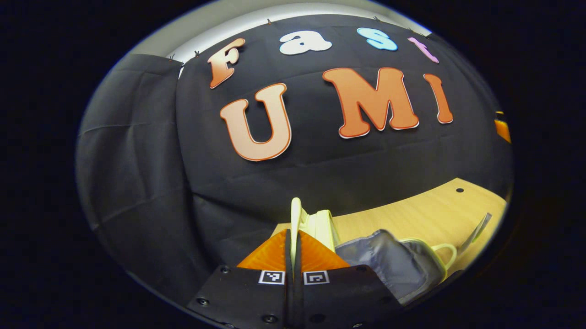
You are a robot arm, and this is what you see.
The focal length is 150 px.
The spot at [343, 192] nearer to the lens than the spot at [302, 115]? Write 1 for yes and 0 for no.
Answer: 0
So is the spot at [371, 138] further from the camera than 0.16 meters, would you say? Write 1 for yes and 0 for no.
Answer: 1
The spot at [369, 71] or the spot at [399, 157], farther from camera?
Answer: The spot at [399, 157] lies farther out.
distance from camera to the spot at [283, 71], in m?
Answer: 0.242 meters, roughly.
what depth is the spot at [321, 119] at
I need it in m.
Answer: Looks like 0.268 meters.
